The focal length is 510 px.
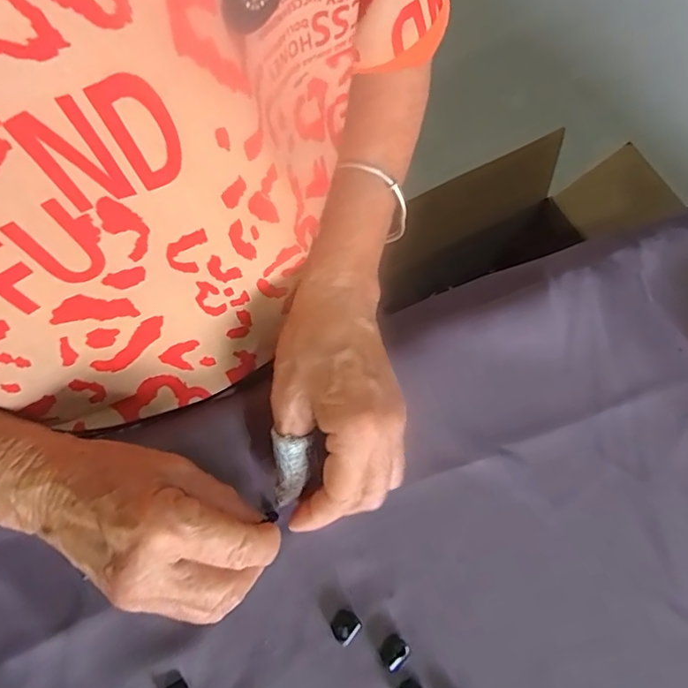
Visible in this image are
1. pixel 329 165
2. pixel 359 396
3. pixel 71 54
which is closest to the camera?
pixel 71 54

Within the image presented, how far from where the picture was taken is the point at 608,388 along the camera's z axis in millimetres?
324

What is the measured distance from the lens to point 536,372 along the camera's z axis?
32.7cm

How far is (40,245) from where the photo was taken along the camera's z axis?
7.40 inches

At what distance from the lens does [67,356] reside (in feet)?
0.80

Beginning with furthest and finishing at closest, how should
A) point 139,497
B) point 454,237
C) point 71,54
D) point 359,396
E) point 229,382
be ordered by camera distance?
point 454,237
point 229,382
point 359,396
point 139,497
point 71,54

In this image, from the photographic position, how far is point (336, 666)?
274mm

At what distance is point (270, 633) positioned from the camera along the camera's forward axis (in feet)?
0.91

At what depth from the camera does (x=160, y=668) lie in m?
0.27

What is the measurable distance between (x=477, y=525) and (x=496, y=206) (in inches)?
23.18

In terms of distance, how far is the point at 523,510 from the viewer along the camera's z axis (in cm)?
30.0

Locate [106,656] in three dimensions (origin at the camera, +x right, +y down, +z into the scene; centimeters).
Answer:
(-12.7, 16.7, 26.8)

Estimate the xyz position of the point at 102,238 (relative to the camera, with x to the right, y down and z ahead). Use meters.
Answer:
(-0.099, -0.043, 0.202)

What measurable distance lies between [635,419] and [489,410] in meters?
0.09

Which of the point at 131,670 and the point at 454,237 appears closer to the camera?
the point at 131,670

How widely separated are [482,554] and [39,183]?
0.28 m

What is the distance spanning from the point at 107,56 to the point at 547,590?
32.1cm

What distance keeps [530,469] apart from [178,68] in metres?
0.28

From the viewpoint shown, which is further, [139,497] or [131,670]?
[131,670]

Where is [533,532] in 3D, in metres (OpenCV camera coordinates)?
(0.108, 0.107, 0.296)

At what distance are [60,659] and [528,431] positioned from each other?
0.29 meters

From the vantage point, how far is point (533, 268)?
0.36 m

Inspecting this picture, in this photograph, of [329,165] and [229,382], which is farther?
[229,382]
